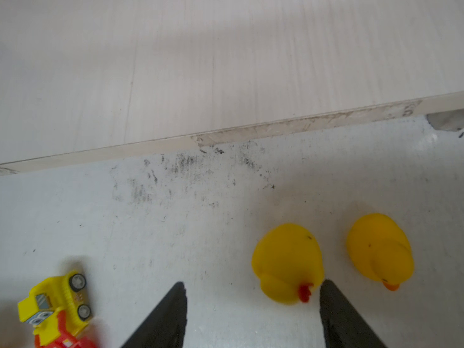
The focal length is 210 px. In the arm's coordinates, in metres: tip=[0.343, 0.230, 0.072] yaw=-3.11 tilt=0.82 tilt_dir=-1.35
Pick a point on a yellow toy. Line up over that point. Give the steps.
Yellow toy: at (60, 294)
Going straight down, the gripper lands at: (255, 290)
Offset right in the picture ≈ -0.159 m
Offset up in the picture ≈ -0.011 m
Picture right, in the arm's axes = (cos(yaw), sin(yaw)) = (cos(-3.11), sin(-3.11)) = (-1.000, -0.032)
Picture up, in the arm's axes = (-sin(yaw), cos(yaw)) = (0.032, -1.000)
Move = offset right × picture right + offset up × picture up = -0.159 × (-1.000, -0.032) + (-0.011) × (0.032, -1.000) = (0.159, 0.016) m
Goal = tip + move = (0.343, 0.230) + (0.159, 0.016) = (0.502, 0.246) m
Length of the move = √(0.159² + 0.016²) = 0.160 m
Lined up before moving (within 0.02 m)? 0.160 ≥ 0.02, so no
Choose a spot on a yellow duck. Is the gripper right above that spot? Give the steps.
Yellow duck: at (378, 246)
Going straight down, the gripper lands at: (255, 290)
Offset right in the picture ≈ 0.071 m
Offset up in the picture ≈ 0.021 m
Picture right, in the arm's axes = (cos(yaw), sin(yaw)) = (cos(-3.11), sin(-3.11)) = (-1.000, -0.032)
Picture up, in the arm's axes = (-sin(yaw), cos(yaw)) = (0.032, -1.000)
Move = offset right × picture right + offset up × picture up = 0.071 × (-1.000, -0.032) + 0.021 × (0.032, -1.000) = (-0.070, -0.023) m
Goal = tip + move = (0.343, 0.230) + (-0.070, -0.023) = (0.273, 0.207) m
Length of the move = √((-0.070)² + (-0.023)²) = 0.074 m
Lined up (within 0.02 m)? 0.074 ≥ 0.02, so no
